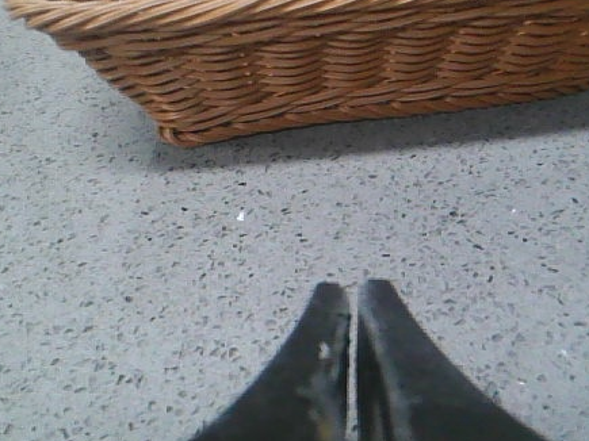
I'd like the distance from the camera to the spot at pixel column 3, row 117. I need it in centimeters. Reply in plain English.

Looks like 29.8 centimeters.

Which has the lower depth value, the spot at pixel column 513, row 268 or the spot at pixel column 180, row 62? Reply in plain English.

The spot at pixel column 513, row 268, it seems.

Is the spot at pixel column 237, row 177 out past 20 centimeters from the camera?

Yes

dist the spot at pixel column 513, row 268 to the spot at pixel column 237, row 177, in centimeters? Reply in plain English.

Just about 10.2 centimeters.

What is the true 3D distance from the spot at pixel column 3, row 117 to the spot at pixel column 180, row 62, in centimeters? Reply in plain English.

About 11.8 centimeters apart.

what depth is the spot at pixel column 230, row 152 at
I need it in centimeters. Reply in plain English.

Looks like 25.2 centimeters.

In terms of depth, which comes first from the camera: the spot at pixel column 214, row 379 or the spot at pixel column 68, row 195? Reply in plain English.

The spot at pixel column 214, row 379, by the look of it.

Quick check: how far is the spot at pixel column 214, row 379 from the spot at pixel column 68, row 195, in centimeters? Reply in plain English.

approx 10.6 centimeters

